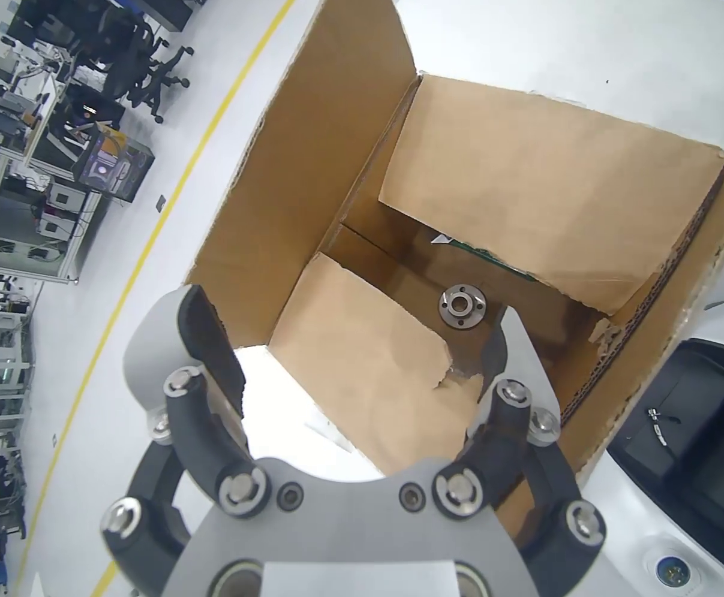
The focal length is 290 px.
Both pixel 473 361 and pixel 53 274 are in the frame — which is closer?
pixel 473 361

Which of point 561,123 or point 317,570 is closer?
point 317,570

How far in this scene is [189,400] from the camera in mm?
72

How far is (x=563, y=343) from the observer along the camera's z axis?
306 mm

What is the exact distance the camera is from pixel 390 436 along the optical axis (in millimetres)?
223

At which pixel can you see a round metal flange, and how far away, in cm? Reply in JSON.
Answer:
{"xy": [461, 303], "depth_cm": 36.6}

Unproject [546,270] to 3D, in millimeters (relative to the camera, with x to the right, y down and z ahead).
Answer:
(137, -21, 213)

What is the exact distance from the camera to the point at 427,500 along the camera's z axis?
60mm

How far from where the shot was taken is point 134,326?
2.016m

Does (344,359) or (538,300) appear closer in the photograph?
(344,359)

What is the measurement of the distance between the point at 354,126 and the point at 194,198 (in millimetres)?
2057

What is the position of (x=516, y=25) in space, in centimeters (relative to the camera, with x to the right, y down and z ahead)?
(22.1, -38.8, 37.8)

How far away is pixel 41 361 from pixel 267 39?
4230 mm

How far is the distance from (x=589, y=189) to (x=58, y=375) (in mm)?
4234

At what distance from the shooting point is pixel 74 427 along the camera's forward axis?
233.6cm

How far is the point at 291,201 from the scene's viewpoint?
0.743ft

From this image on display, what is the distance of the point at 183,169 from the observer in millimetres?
1999

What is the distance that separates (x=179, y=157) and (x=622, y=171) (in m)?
2.624
